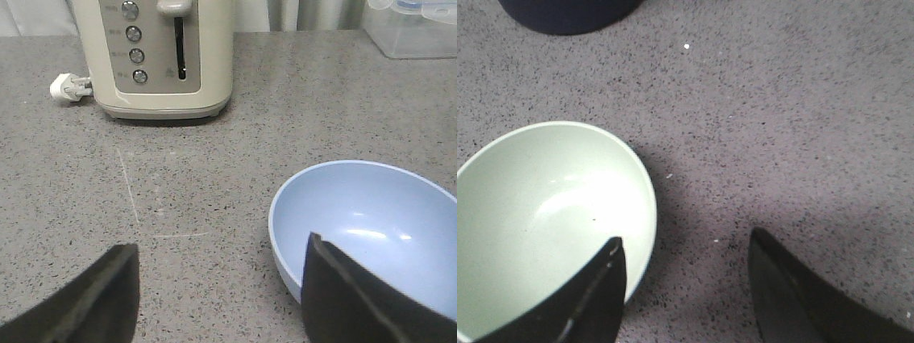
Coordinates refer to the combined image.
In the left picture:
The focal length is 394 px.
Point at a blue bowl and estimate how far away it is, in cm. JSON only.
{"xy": [379, 226], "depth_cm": 30.2}
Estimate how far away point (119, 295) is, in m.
0.096
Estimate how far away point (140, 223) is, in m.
0.324
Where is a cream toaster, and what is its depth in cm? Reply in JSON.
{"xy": [162, 55], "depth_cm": 36.3}
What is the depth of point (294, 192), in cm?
28.3
